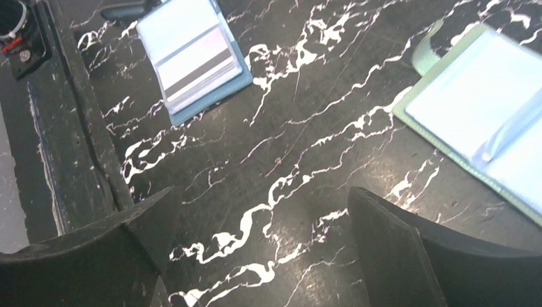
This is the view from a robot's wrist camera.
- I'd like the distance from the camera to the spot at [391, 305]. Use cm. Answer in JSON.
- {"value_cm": 9.8}
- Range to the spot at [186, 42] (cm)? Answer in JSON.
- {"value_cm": 34.5}
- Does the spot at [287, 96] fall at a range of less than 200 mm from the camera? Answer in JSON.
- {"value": false}
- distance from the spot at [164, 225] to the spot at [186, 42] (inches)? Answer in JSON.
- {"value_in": 10.8}
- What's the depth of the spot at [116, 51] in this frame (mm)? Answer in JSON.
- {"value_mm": 396}
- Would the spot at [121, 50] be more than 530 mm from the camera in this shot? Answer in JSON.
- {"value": false}
